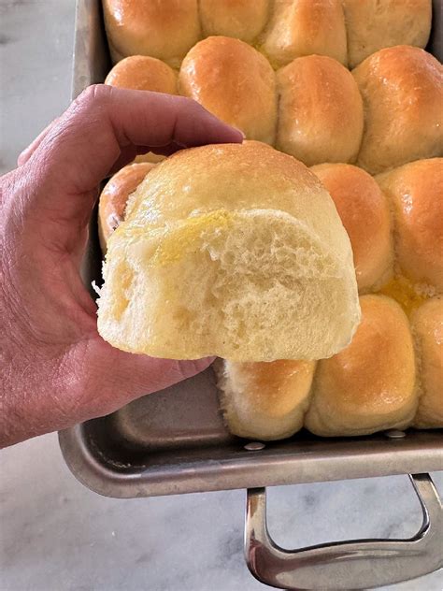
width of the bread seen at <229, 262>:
7.8 centimeters
